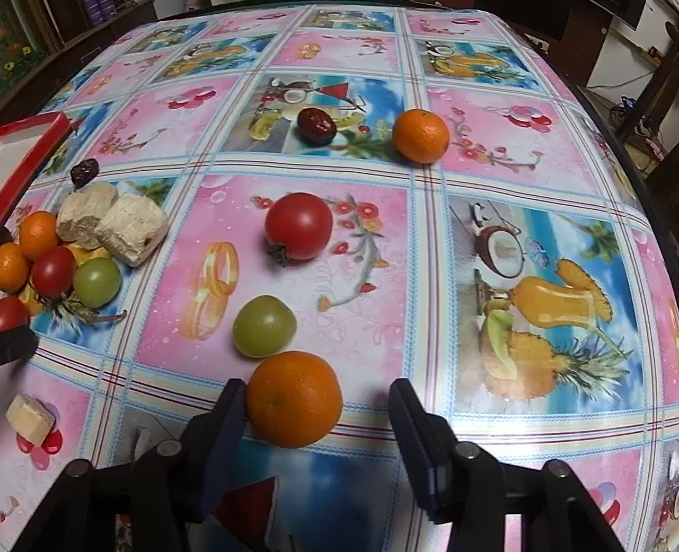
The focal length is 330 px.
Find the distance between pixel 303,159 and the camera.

around 19.4 centimeters

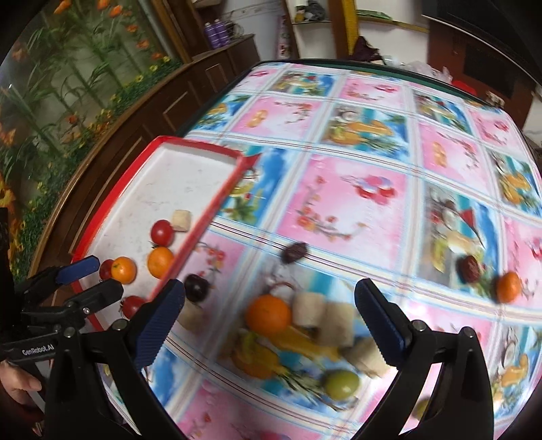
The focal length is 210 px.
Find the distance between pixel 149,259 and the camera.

around 19.5 centimeters

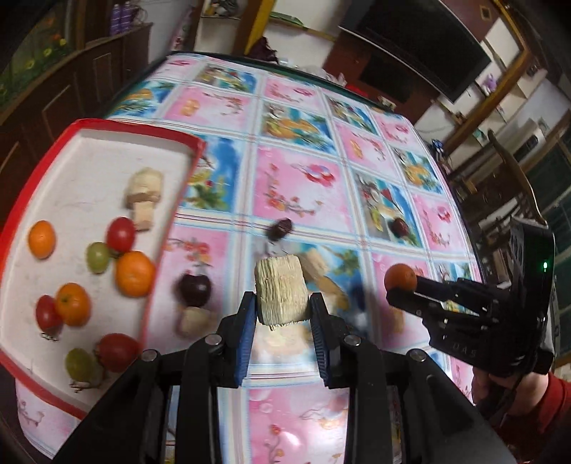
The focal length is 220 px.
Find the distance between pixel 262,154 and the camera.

around 27.2 centimeters

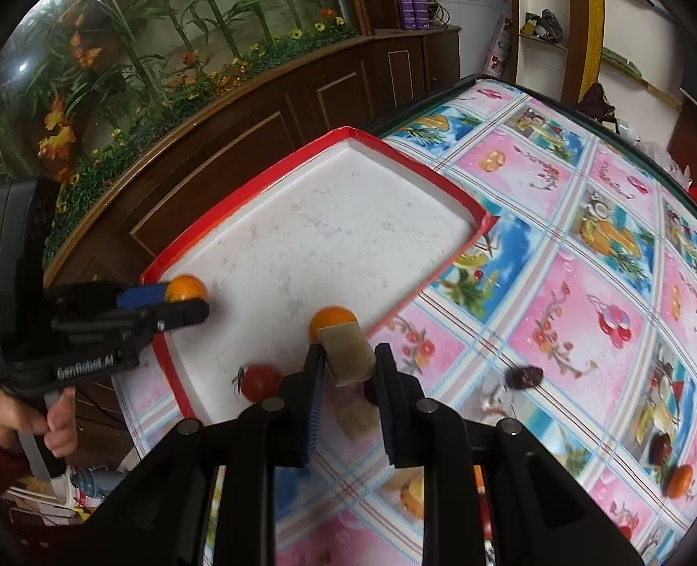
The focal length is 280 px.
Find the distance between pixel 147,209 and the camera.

around 68.7 centimeters

